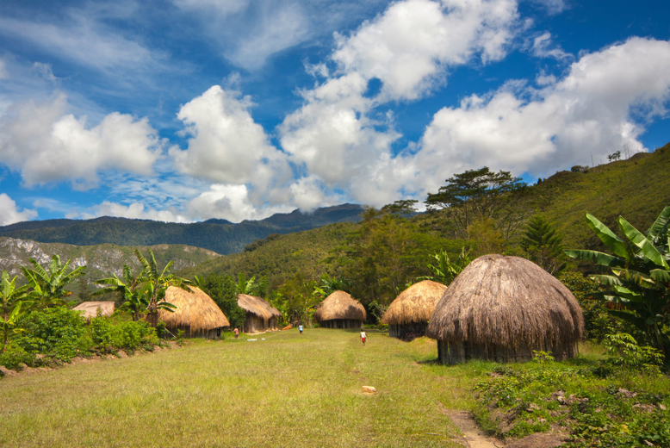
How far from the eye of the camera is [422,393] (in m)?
8.30

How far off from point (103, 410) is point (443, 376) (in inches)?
310

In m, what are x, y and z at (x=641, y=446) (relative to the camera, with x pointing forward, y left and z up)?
(4.01, -3.26, -2.37)

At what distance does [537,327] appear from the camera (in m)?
11.1

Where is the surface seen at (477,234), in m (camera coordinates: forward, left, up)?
(30.38, -11.48, -0.87)

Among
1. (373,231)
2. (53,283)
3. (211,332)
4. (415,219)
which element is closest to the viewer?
(53,283)

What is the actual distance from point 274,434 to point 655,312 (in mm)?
9259

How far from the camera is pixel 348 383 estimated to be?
30.8 ft

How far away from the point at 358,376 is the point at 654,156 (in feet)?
194

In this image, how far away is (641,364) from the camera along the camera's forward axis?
307 inches

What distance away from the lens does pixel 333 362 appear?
13078 mm

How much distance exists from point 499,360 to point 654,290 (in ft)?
14.6

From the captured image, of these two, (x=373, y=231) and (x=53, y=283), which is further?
(x=373, y=231)

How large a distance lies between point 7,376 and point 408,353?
13.2 metres

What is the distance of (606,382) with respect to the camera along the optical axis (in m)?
6.89

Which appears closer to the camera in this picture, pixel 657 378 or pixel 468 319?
pixel 657 378

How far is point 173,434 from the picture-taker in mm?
5699

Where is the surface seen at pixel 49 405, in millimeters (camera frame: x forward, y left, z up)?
(7117, 5388, -3422)

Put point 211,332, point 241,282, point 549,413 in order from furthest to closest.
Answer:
point 241,282 > point 211,332 > point 549,413

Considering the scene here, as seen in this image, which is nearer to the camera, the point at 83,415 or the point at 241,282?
the point at 83,415

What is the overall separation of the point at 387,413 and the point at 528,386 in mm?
2796

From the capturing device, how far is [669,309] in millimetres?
8883

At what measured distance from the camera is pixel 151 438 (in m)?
5.55
